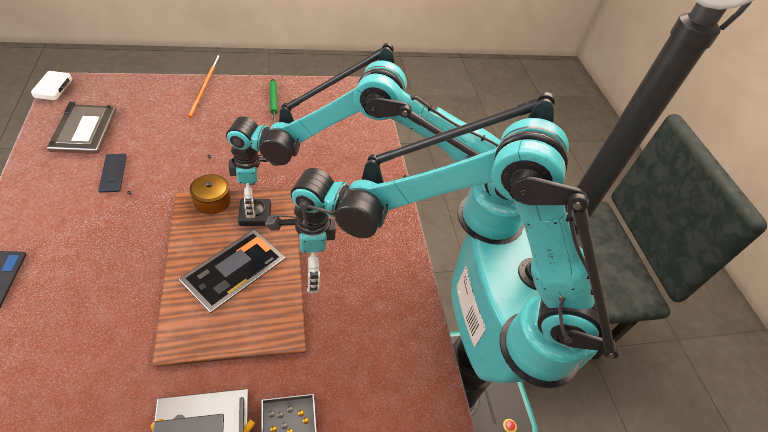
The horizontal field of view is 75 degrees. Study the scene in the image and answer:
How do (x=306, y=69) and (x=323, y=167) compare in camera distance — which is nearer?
(x=323, y=167)

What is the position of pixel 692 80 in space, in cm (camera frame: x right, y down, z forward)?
(171.0, -75.1, 275.9)

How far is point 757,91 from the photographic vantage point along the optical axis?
94.01 inches

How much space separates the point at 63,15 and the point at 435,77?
2315mm

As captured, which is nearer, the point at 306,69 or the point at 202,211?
the point at 202,211

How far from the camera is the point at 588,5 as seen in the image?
348.2 centimetres

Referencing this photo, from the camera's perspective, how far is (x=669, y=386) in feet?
6.991

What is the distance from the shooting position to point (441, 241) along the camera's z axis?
2.479 meters

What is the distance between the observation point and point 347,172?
1.666m

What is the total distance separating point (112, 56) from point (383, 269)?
102.95 inches

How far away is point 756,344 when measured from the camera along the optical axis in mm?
2326

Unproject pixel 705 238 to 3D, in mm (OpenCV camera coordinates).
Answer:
(1031, 72, 1596)

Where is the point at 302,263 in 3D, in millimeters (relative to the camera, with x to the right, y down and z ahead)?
(-231, 135, 1413)

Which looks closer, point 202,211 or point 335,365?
point 335,365

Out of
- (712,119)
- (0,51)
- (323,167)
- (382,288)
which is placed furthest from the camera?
(0,51)

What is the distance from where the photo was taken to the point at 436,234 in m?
2.503

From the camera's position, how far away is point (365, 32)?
3.371 m

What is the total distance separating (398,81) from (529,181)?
46.9cm

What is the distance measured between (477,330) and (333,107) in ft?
2.060

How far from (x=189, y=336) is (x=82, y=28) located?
2703 millimetres

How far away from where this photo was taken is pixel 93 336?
1203 mm

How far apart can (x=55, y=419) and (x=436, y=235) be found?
5.767 ft

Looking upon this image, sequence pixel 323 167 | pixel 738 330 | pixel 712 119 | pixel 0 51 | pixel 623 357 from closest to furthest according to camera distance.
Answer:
pixel 323 167 → pixel 623 357 → pixel 738 330 → pixel 712 119 → pixel 0 51
